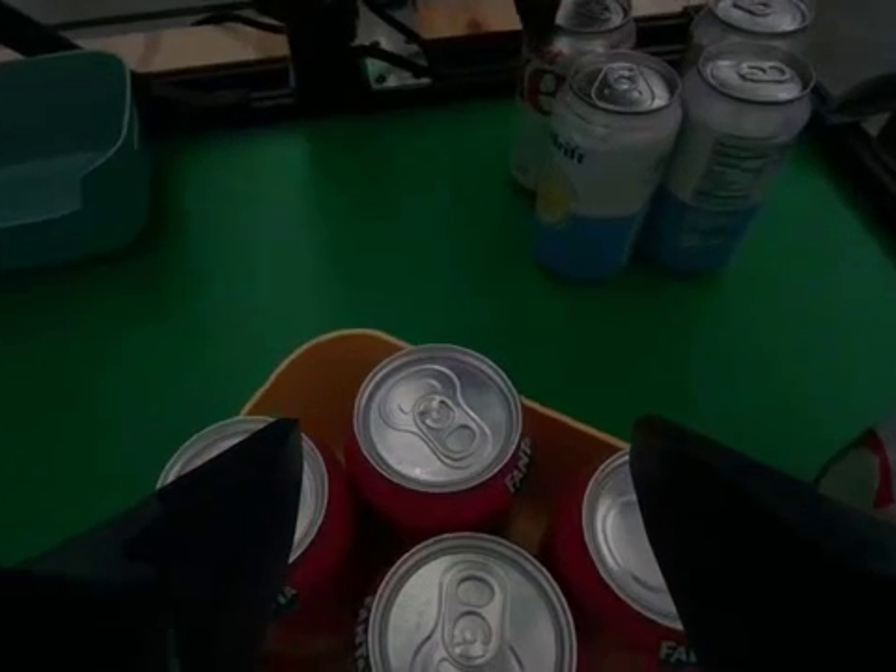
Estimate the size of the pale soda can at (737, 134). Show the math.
Actual size: about 12.7 cm
Opposite edges: (700, 271), (761, 46)
Size in pixels = sqrt((761 - 700)^2 + (271 - 46)^2) = 233 px
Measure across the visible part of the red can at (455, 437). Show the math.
Actual size: about 5.6 cm
Opposite edges: (345, 453), (521, 428)
Size in pixels = sqrt((521 - 345)^2 + (453 - 428)^2) = 178 px
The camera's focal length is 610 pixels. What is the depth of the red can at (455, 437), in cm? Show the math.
Distance = focal length * actual size / size in pixels = 610 * 5.6 / 178 = 19.2 cm
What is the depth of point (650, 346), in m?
0.358
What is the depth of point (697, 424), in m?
0.327
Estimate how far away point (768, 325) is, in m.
0.362
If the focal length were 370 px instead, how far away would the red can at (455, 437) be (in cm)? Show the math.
Distance = focal length * actual size / size in pixels = 370 * 5.6 / 178 = 11.6 cm
